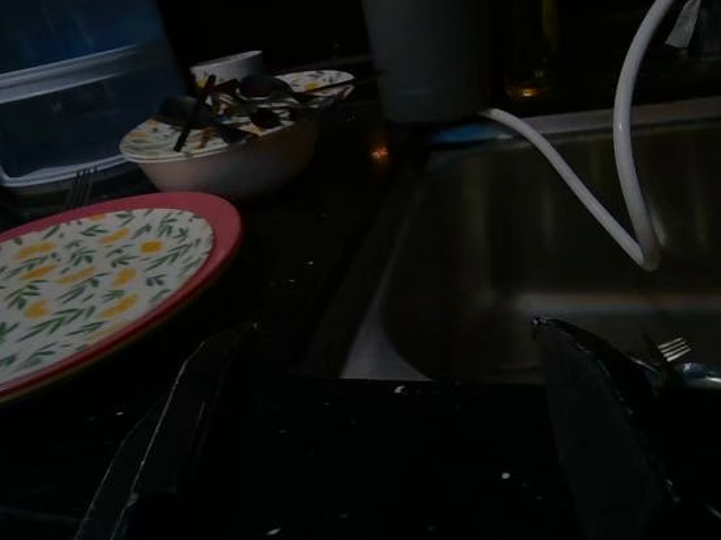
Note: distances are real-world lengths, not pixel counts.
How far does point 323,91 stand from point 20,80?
0.997ft

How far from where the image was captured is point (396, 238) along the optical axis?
14.00 inches

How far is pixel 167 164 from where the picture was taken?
0.35 metres

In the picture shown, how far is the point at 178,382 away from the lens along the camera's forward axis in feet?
0.27

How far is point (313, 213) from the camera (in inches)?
13.75

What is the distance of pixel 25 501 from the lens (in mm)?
160

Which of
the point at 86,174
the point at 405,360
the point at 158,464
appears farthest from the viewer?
the point at 86,174

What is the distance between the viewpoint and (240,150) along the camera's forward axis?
0.34 metres

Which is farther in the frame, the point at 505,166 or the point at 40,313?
the point at 505,166

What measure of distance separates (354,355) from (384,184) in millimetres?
159

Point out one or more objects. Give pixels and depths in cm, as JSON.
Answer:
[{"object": "fork", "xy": [672, 354], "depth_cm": 46.6}]

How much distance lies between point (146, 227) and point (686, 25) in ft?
1.55

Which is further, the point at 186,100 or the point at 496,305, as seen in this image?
the point at 496,305

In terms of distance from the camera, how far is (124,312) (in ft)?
0.78

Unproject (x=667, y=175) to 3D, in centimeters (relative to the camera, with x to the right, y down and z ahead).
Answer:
(27.0, -8.4, 46.7)

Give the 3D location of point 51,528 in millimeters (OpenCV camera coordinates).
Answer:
(-89, 75, 154)

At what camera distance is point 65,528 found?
0.501ft

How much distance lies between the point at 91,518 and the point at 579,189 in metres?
0.46
